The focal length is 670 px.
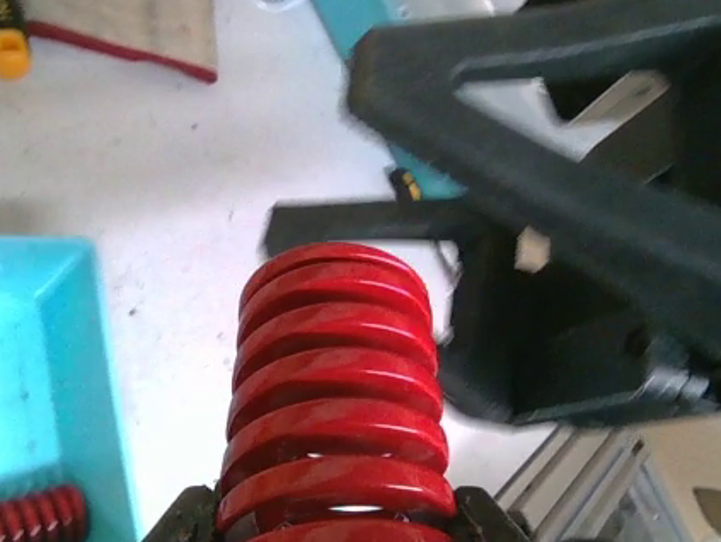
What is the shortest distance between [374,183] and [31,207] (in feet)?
0.902

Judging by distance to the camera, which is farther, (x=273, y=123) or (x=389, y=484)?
(x=273, y=123)

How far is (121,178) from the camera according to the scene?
407mm

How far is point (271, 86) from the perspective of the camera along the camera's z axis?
517 mm

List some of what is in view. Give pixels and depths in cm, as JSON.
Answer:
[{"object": "large red spring", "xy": [331, 420], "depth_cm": 8.2}]

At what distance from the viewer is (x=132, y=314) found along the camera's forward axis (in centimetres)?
38.0

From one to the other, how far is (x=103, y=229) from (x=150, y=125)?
0.086m

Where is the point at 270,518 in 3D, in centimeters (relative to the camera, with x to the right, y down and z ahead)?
(-1.1, 3.0, 7.8)

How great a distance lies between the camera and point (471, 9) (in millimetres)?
508

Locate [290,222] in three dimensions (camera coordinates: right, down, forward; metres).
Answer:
(-0.018, -0.013, 0.173)

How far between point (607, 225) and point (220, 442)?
0.331 metres

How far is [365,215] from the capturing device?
0.171 meters

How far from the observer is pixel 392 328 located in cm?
9.5

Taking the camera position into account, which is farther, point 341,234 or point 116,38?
point 116,38

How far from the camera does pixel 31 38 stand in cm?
40.1

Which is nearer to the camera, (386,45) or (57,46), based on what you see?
(386,45)

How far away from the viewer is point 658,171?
0.134m

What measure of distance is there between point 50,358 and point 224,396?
10.5 cm
